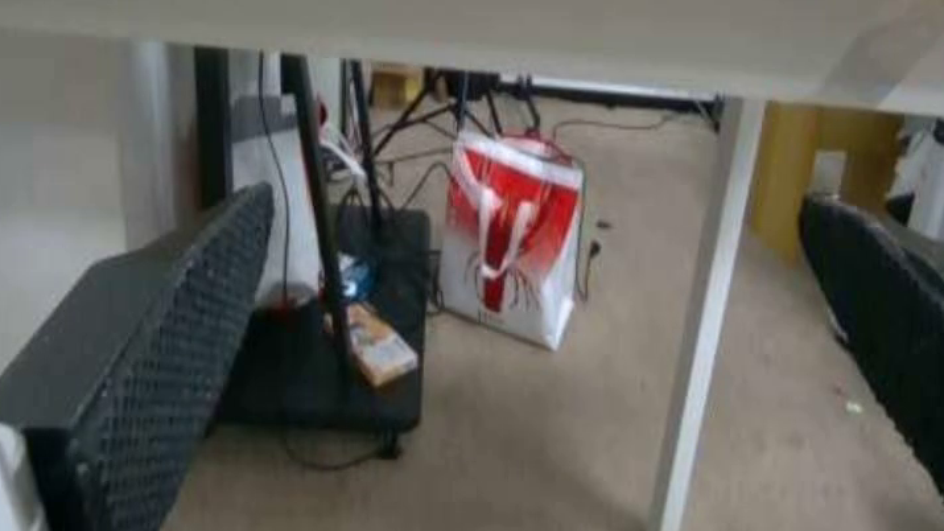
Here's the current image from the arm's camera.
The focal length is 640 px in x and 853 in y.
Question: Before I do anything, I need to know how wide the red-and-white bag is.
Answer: Approximately 0.29m.

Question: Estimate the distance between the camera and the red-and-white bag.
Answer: Approximately 1.33m.

